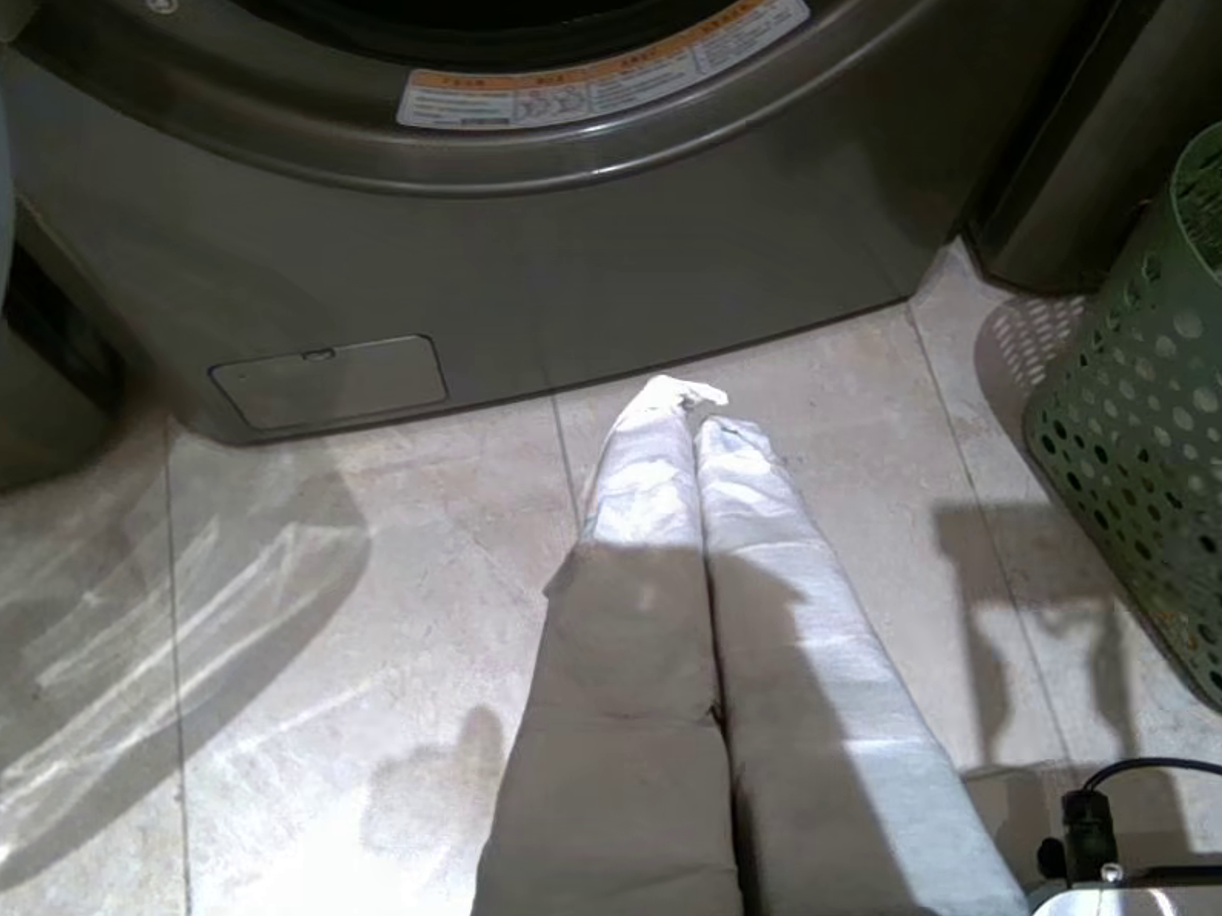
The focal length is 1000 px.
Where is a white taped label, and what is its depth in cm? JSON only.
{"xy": [451, 102], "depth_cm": 55.8}
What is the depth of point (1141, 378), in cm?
64.9
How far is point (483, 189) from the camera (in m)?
0.587
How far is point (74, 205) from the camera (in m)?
0.521
